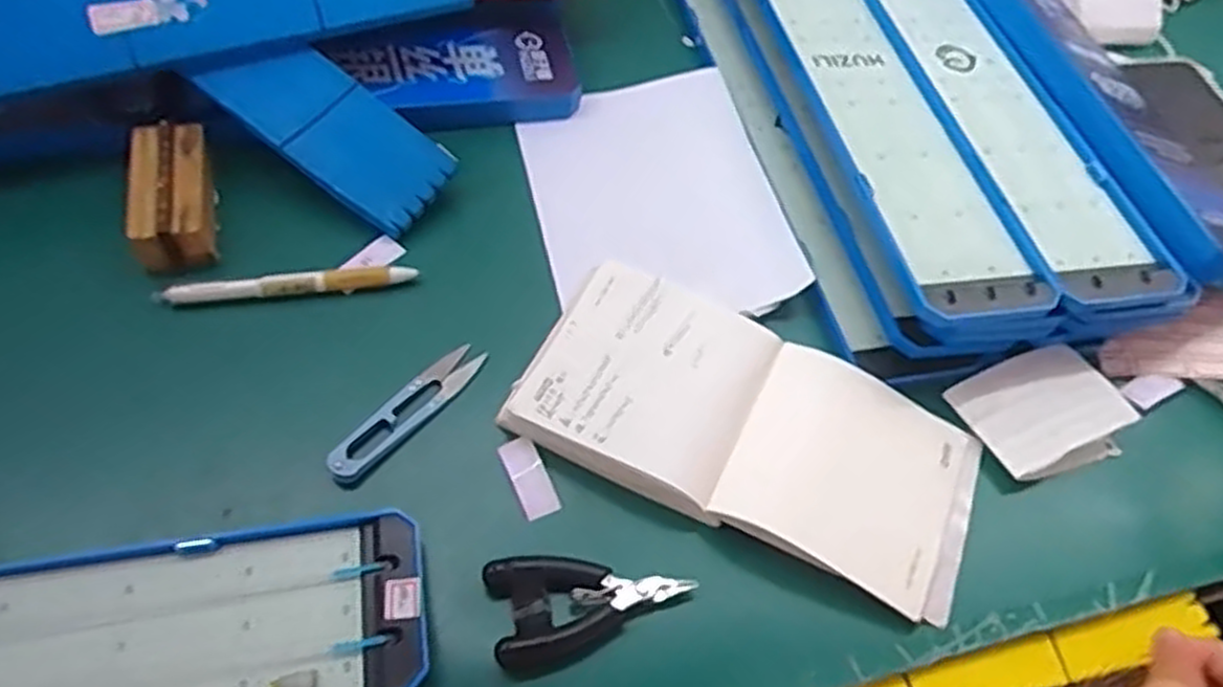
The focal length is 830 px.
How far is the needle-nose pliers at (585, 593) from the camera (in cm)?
39.2
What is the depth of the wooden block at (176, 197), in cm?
49.1
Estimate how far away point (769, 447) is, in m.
0.441
